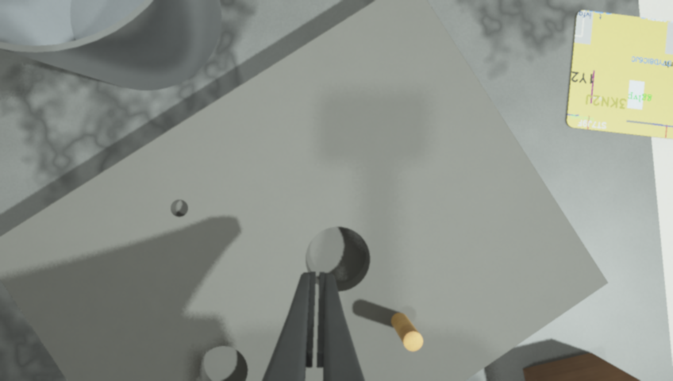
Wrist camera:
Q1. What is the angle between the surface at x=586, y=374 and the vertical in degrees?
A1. 0

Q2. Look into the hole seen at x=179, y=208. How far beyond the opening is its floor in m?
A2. 0.006

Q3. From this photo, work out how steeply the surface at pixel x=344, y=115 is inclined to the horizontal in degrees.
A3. 0

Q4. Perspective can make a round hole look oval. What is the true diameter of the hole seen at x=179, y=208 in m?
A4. 0.007

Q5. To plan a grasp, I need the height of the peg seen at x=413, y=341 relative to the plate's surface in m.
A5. 0.024

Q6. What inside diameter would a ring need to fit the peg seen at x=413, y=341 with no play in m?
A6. 0.006

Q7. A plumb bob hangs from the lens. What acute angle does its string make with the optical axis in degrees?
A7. 3

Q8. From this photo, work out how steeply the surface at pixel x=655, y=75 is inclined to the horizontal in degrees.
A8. 0

